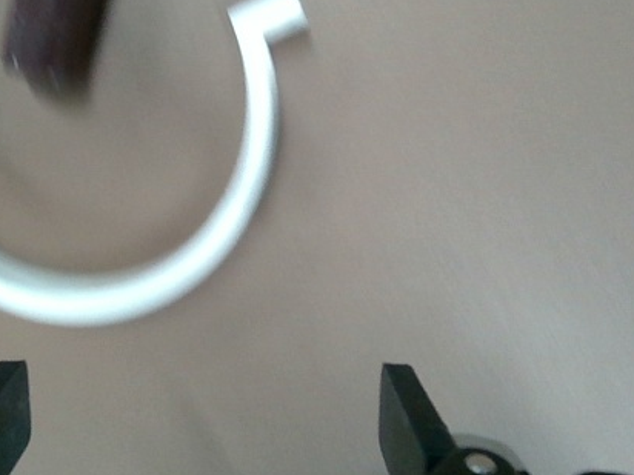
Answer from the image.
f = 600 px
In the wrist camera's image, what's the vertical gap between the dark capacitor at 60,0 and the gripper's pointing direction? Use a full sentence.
The up/down move of the end effector in its own frame that lines it up with the dark capacitor at 60,0 is 4.7 inches up.
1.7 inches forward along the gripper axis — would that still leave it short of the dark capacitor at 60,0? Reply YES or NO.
YES
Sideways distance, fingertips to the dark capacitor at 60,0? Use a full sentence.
The left/right gap between the gripper fingers and the dark capacitor at 60,0 measures 2.3 inches to the left.
